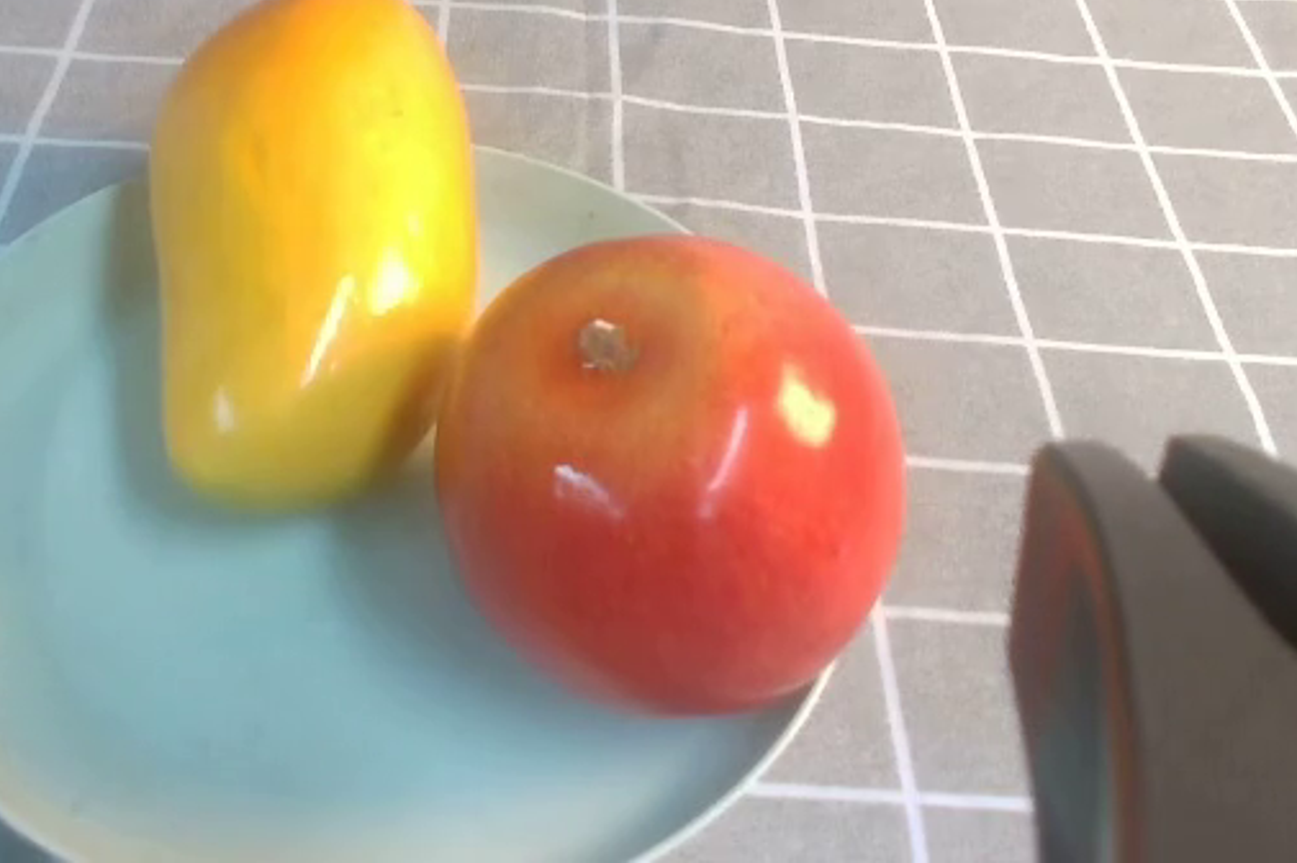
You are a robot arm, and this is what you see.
How wide is the apple, so I know how far to open the claw? A rough figure will do.
79 millimeters
What's the 3D distance the pale plate at (55, 658) to the mango at (314, 247)? A rough figure will do.
85 millimeters
From the camera, how far is the apple? A rough figure will do.
239 millimeters
Depth of the mango from the viewer? A rough figure will do.
287 millimeters
